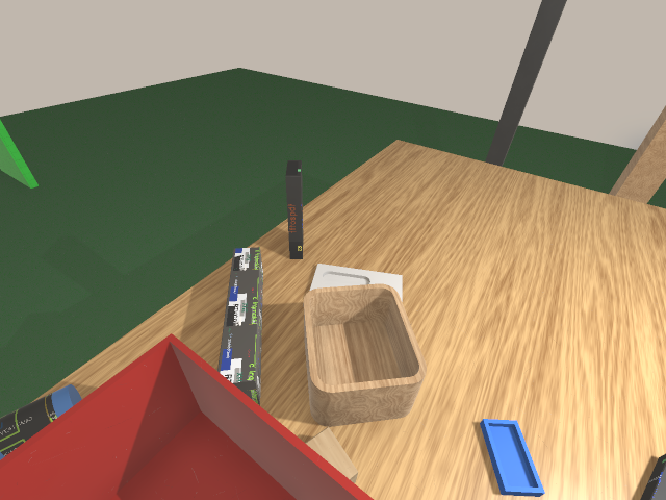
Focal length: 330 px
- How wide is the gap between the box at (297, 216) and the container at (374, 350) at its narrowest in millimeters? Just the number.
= 152
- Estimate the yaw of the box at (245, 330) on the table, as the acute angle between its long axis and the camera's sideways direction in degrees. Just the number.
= 82
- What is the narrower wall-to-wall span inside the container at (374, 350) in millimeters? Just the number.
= 112
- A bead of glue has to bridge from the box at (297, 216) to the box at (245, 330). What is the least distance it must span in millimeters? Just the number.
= 57
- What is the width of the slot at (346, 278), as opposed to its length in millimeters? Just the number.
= 24
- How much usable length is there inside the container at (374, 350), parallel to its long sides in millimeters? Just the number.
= 131
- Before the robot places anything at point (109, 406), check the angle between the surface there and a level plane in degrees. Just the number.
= 90
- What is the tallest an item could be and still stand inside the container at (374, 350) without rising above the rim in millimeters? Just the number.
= 72
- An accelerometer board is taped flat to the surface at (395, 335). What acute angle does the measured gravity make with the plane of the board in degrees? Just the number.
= 0
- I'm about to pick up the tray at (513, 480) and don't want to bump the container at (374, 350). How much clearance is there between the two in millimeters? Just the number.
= 79
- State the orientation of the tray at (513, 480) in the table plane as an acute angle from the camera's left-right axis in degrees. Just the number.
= 88
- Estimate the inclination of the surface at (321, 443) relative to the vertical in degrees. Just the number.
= 90
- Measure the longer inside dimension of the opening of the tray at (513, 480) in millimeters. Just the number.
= 62
